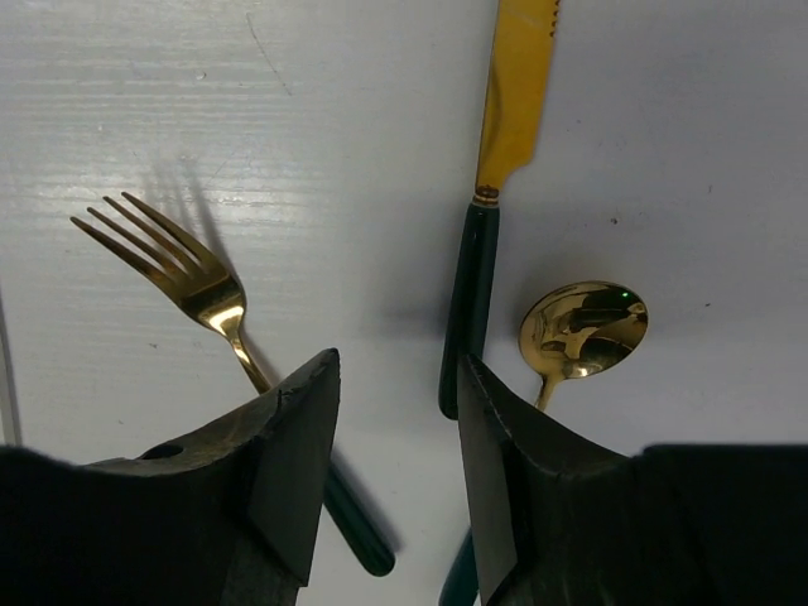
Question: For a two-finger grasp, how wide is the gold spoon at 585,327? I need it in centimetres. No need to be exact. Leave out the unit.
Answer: 4

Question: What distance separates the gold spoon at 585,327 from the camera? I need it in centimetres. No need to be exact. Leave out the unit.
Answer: 16

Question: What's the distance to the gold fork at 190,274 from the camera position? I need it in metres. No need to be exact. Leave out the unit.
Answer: 0.16

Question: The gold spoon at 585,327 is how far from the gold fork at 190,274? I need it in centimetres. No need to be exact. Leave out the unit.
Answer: 13

